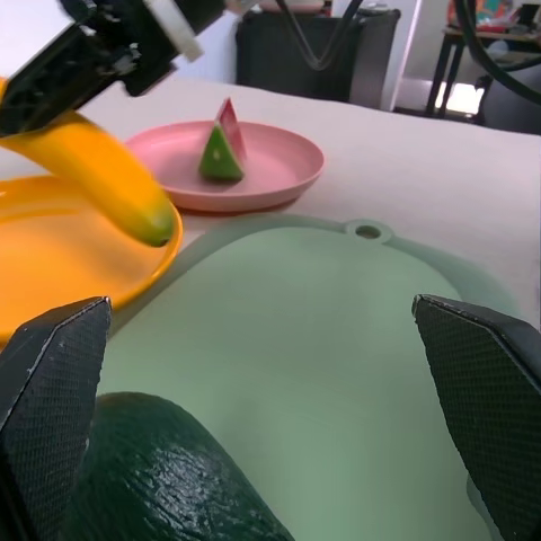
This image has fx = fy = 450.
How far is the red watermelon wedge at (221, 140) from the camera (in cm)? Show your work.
Actual size ≈ 7.4 cm
Edge pixels: (220, 181), (224, 100)
Apparent size = √((224 - 220)² + (181 - 100)²) = 81 px
Depth = focal length · actual size / apparent size = 450 · 7.4 / 81 = 41.1 cm
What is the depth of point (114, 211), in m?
0.248
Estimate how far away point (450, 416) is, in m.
0.089
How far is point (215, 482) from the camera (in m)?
0.119
